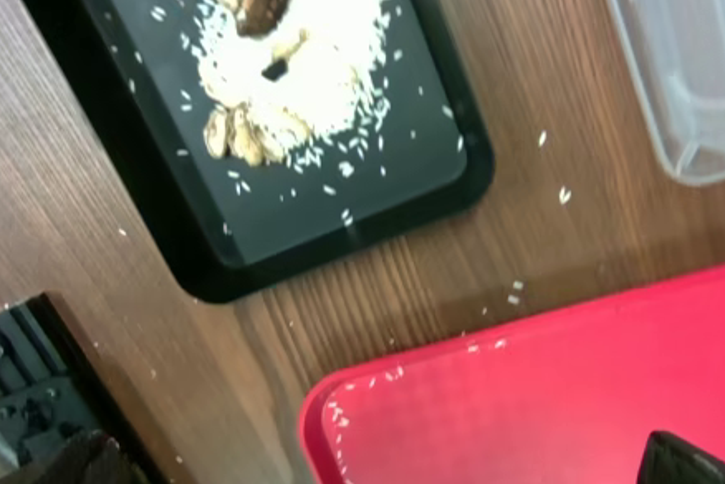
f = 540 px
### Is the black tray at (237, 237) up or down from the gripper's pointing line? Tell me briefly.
Move down.

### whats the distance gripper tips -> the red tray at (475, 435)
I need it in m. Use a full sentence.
Right now, the red tray at (475, 435) is 0.290 m from the gripper tips.

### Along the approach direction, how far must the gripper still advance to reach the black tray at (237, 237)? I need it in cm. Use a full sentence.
The gripper's remaining advance to be level with the black tray at (237, 237) is 23.7 cm.

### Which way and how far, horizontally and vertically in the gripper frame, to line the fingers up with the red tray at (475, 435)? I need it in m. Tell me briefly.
The gripper should go 0.063 m right and 0.190 m down.

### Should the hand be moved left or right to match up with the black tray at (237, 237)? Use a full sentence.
The black tray at (237, 237) is positioned to the gripper's left.

